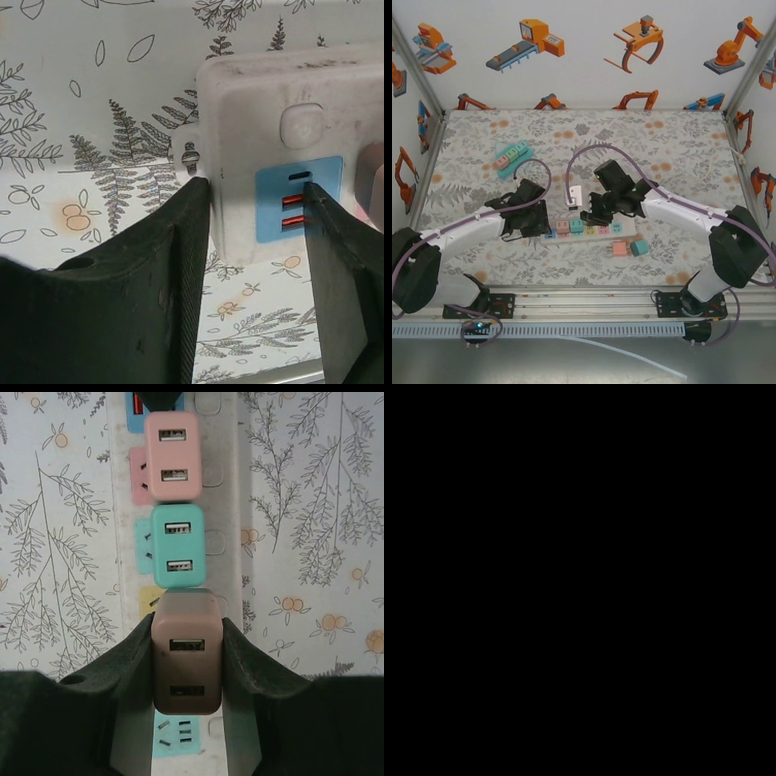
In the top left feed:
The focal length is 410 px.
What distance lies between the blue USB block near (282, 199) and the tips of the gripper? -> About 1.1 centimetres straight-line.
